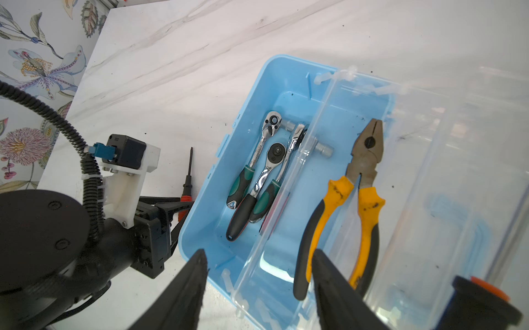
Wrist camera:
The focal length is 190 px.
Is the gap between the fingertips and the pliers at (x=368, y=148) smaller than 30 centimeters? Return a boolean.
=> true
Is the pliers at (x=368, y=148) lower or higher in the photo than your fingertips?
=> higher
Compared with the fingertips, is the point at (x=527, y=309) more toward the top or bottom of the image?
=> bottom
